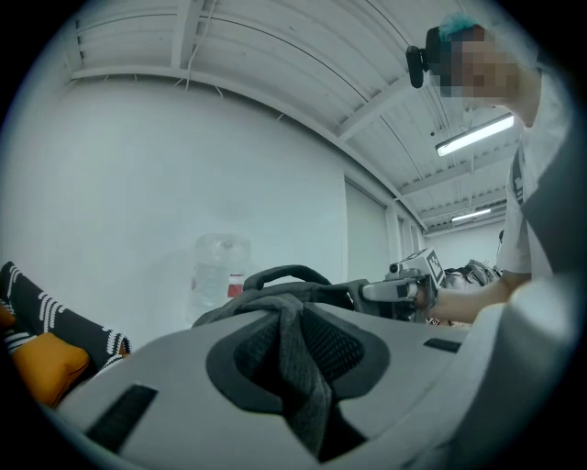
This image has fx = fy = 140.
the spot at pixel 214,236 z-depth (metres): 0.531
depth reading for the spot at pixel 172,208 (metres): 0.668
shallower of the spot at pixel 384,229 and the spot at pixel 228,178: spot at pixel 228,178
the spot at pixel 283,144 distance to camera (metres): 1.229
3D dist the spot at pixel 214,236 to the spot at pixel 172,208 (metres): 0.440
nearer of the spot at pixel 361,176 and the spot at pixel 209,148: spot at pixel 209,148
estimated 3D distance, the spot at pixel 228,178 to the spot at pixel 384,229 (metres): 2.808
